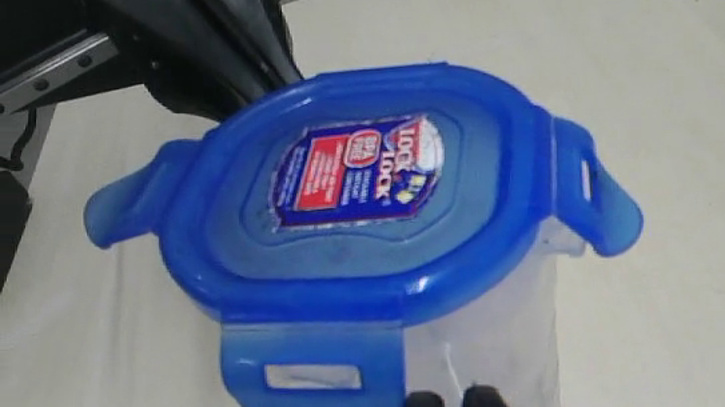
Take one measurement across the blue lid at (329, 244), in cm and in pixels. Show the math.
True size: about 8.1 cm
Endpoints: (224, 325), (524, 97)
Size in pixels = sqrt((524 - 224)^2 + (325 - 97)^2) = 377 px
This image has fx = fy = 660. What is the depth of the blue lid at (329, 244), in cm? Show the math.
Distance = focal length * true size / size in pixels = 660 * 8.1 / 377 = 14.2 cm
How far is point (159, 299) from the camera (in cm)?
40.6
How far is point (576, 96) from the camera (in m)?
0.466
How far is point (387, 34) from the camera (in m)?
0.582
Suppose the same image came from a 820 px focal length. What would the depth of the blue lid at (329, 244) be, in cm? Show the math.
Distance = focal length * true size / size in pixels = 820 * 8.1 / 377 = 17.6 cm
